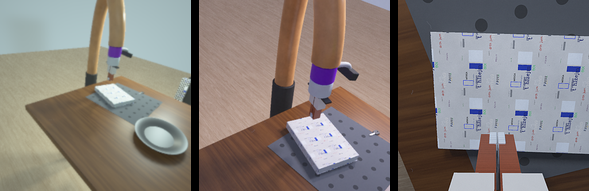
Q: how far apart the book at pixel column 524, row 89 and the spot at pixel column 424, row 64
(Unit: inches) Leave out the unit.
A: 5
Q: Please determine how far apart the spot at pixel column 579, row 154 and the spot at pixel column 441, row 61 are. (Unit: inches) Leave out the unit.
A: 9
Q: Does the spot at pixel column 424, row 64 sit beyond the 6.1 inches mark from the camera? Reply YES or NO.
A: YES.
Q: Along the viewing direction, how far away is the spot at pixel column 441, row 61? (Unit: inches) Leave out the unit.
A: 8
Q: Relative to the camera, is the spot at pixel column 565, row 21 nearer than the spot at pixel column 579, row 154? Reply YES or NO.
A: YES.
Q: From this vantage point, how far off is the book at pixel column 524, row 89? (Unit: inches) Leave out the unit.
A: 8
